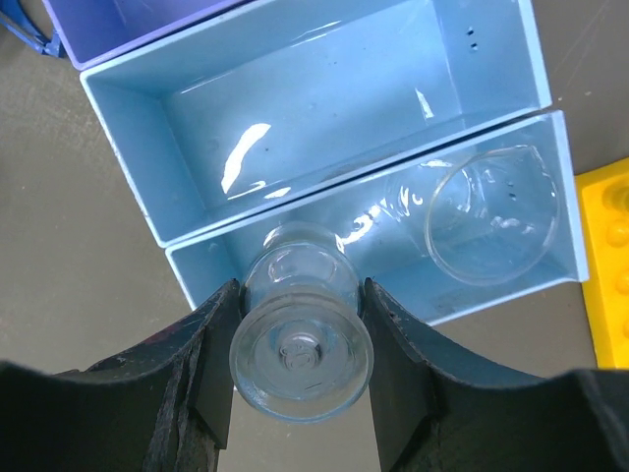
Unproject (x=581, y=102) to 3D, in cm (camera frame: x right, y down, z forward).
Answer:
(15.5, -7.9, 22.0)

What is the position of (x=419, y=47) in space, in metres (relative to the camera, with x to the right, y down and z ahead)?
(0.057, -0.105, 0.210)

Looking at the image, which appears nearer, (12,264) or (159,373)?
(159,373)

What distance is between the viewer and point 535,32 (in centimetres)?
13.7

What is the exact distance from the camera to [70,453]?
43mm

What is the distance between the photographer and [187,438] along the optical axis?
7.3 cm

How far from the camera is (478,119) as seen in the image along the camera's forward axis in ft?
0.56

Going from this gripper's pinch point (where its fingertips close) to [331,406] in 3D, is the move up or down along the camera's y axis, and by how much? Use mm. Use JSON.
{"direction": "down", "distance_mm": 27}

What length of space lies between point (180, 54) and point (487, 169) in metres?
0.16

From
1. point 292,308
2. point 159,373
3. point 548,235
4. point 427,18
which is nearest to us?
point 159,373

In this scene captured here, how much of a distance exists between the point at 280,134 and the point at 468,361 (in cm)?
17.3

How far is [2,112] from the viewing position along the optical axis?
21.8 centimetres

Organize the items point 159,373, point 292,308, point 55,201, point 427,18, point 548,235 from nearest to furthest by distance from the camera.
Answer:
1. point 159,373
2. point 292,308
3. point 548,235
4. point 427,18
5. point 55,201

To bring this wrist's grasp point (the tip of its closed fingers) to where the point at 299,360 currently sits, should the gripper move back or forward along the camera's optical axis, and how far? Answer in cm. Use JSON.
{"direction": "back", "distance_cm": 4.2}

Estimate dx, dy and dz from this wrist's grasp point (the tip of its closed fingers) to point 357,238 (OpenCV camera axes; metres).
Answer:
(0.030, -0.021, 0.086)

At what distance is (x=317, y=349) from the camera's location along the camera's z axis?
107mm

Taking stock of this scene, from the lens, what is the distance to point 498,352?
0.26m

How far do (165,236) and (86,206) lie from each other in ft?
0.33

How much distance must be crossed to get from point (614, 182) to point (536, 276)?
98mm

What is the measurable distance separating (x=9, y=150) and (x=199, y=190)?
0.11 m

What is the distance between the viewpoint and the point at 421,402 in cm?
7.0

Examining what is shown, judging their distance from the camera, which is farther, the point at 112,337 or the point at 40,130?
the point at 112,337

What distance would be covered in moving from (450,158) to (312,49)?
0.10m

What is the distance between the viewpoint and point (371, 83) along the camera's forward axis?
0.21 meters

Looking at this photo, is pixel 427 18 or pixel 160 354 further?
pixel 427 18

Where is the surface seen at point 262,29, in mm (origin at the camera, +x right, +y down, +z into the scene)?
(-23, -92, 167)

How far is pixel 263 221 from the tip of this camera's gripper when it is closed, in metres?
0.09
